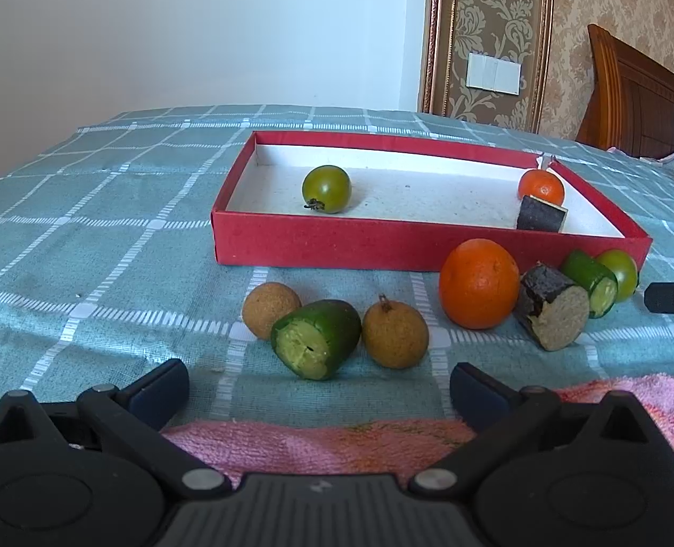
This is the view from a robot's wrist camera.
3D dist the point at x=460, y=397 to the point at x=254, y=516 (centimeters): 9.8
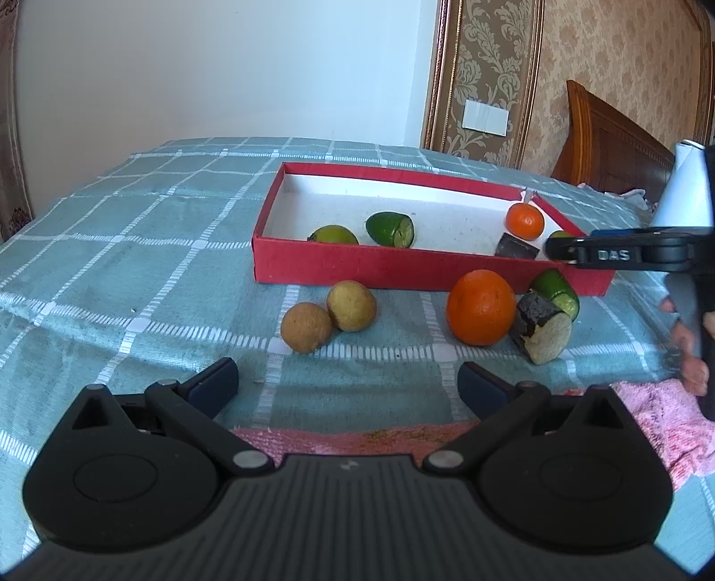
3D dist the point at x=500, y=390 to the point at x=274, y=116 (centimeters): 87.3
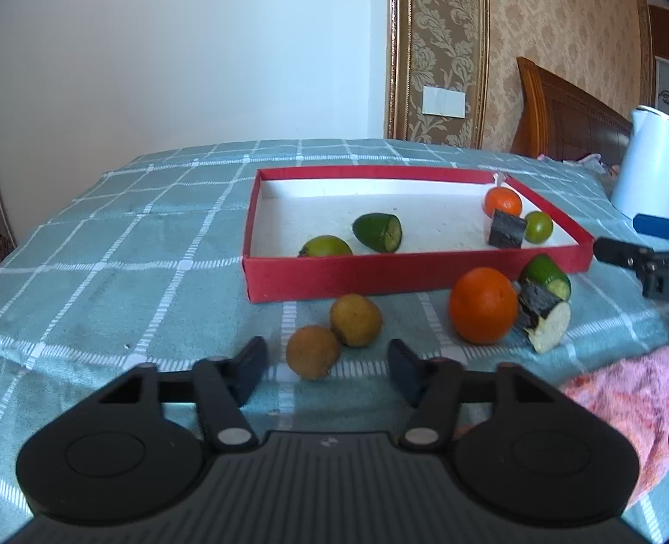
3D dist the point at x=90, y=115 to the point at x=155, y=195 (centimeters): 56.9
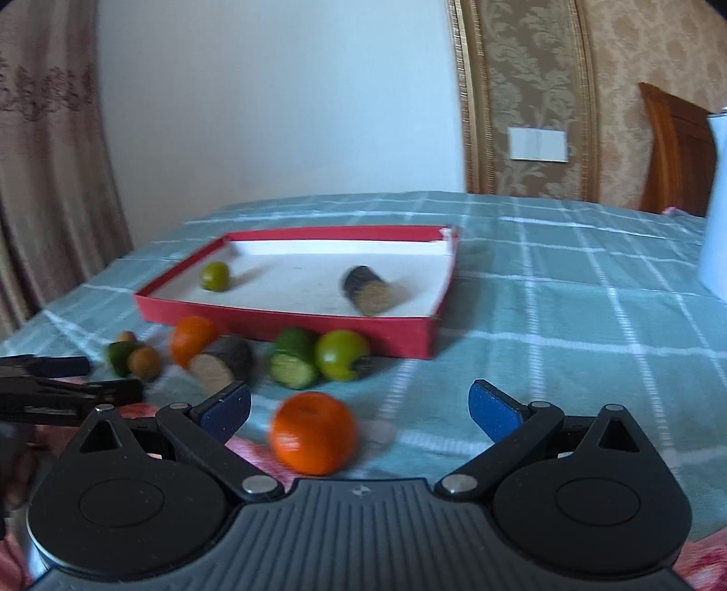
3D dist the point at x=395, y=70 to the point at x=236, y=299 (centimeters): 79.2
